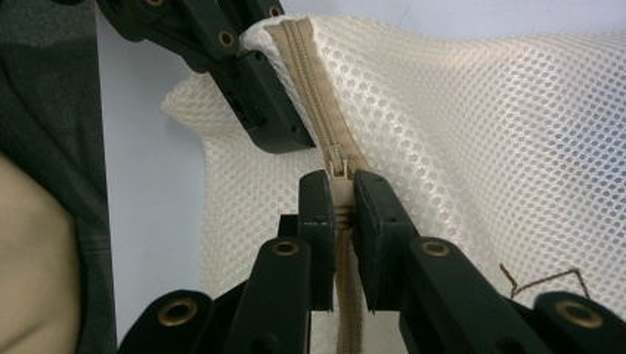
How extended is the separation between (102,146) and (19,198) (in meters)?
0.06

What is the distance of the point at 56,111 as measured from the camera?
0.790ft

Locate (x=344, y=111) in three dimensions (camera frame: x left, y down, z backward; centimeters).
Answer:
(-1.1, -2.1, -10.5)

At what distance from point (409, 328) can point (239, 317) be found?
3.9cm

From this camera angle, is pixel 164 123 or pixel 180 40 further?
pixel 164 123

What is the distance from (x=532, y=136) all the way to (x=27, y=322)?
302 mm

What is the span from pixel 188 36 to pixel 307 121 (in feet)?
0.17

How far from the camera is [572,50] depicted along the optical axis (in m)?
0.17

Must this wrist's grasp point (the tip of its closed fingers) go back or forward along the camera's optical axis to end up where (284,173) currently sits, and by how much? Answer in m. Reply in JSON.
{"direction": "forward", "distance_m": 0.039}

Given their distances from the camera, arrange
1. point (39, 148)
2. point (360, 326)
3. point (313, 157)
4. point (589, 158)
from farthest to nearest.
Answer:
point (39, 148), point (589, 158), point (313, 157), point (360, 326)

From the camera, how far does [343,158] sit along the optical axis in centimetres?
10.4

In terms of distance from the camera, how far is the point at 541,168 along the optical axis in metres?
0.17

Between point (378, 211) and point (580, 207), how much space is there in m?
0.15

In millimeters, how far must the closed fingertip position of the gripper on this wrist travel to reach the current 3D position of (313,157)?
35

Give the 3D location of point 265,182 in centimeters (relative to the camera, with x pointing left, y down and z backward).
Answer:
(2.3, 0.3, -15.3)

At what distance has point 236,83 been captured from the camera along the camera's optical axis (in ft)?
0.42

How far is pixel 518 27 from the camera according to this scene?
201mm

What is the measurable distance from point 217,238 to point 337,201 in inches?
3.28

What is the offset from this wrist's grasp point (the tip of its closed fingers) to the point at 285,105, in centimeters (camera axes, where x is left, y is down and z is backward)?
(1.9, -3.2, -0.4)

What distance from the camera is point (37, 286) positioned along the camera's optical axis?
196 mm

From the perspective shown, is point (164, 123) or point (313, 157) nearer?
point (313, 157)

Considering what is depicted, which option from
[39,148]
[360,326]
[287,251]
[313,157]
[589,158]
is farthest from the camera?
[39,148]

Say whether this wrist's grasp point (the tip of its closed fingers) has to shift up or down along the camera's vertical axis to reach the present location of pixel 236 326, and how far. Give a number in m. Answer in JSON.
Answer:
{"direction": "down", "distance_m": 0.017}

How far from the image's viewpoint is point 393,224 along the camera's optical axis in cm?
7.4

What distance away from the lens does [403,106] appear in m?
0.12

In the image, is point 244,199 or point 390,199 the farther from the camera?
point 244,199

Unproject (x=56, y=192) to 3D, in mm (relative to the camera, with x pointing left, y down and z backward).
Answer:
(187, 12, -233)
